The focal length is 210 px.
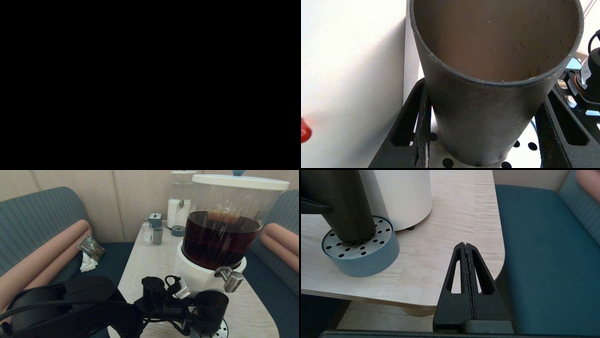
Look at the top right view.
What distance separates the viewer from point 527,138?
0.173m

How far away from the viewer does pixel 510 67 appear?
17.5 centimetres

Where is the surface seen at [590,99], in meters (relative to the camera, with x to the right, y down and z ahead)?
(0.253, 0.027, 0.360)

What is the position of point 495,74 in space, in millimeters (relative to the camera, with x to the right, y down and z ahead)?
(42, -9, 192)

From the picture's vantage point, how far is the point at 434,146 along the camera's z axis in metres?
0.154

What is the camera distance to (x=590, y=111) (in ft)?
1.182

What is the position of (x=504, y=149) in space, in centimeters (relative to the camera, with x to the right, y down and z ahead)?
(3.9, 4.7, 14.5)

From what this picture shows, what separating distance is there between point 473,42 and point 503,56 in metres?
0.028

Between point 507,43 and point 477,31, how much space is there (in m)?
0.026

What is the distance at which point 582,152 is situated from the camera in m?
0.096

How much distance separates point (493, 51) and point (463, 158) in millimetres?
91

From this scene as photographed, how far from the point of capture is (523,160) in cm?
15.7

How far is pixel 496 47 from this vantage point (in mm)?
173

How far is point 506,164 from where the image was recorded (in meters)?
0.156

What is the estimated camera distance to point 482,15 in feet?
0.515
